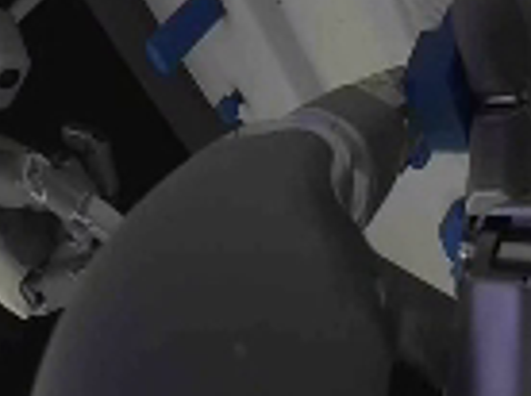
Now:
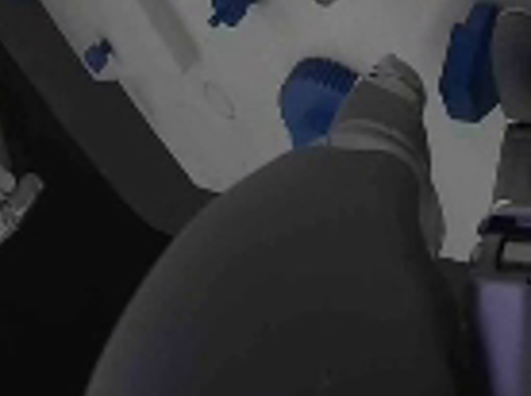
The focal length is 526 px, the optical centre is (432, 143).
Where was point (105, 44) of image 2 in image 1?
[238, 95]
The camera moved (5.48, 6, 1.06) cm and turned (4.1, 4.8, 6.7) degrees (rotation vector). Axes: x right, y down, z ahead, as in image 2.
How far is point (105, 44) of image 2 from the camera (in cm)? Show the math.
In image 1: (238, 95)
Lens distortion: too large to triangulate
Depth ≈ 26.9 cm
